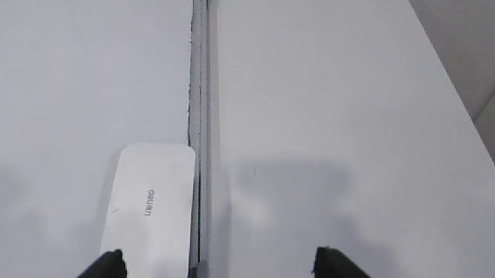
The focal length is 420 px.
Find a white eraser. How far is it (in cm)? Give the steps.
Pixel: (147, 226)
Edge pixels: (106, 218), (190, 224)
Size in the image = sqrt((190 - 106)^2 + (224 - 218)^2) = 84 px
Physical size: about 6.0 cm
Distance from the camera = focal length * physical size / size in the image = 420 * 6.0 / 84 = 30.0 cm
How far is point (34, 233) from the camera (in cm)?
33.2
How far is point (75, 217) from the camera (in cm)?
34.2
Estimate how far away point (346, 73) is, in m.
0.477
